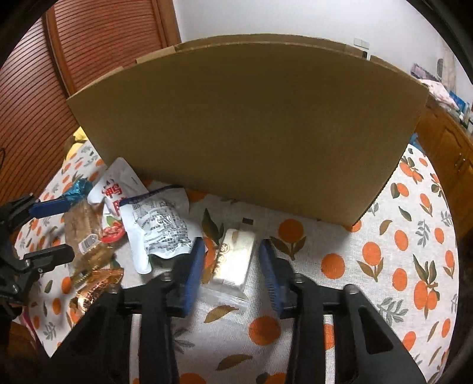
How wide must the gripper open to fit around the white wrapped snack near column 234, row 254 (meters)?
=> 0.022 metres
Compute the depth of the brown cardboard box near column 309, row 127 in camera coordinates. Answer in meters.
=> 0.078 metres
